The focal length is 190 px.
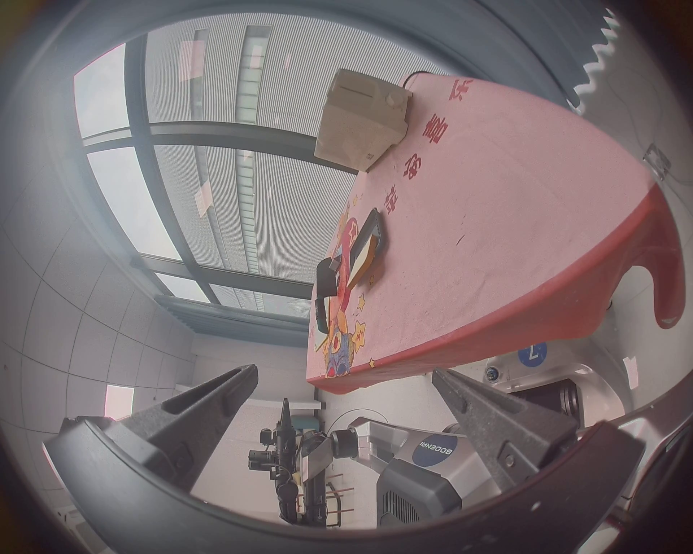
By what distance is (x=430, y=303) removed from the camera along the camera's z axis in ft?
0.615

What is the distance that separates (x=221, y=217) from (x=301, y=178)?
2.175 ft

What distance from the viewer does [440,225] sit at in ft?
0.620

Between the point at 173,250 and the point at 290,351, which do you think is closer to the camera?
the point at 173,250

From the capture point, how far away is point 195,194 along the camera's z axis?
94.7 centimetres

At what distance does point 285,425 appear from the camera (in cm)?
38.7

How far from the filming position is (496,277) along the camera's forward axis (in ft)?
0.387

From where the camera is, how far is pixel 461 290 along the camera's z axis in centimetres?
15.1

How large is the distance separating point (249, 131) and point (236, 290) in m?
1.711

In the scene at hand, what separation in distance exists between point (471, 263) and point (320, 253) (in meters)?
1.434

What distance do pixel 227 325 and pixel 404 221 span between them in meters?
2.962

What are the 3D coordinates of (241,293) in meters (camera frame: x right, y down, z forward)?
(-1.227, 0.186, 2.022)

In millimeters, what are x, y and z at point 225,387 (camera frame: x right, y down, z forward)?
(-52, 48, 66)

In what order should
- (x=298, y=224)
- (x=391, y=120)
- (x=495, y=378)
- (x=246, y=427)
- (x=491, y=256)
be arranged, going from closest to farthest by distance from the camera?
(x=491, y=256) → (x=391, y=120) → (x=495, y=378) → (x=298, y=224) → (x=246, y=427)

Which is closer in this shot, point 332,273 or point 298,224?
point 332,273

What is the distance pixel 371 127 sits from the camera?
284 millimetres

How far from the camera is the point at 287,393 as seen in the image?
3.192 m

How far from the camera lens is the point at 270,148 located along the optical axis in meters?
0.721

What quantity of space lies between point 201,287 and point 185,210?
1.175m

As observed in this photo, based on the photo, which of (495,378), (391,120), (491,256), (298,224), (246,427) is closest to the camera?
(491,256)

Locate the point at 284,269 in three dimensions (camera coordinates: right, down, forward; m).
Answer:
(-0.576, -0.074, 1.712)

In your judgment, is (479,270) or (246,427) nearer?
(479,270)

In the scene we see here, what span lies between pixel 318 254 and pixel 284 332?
5.068 feet
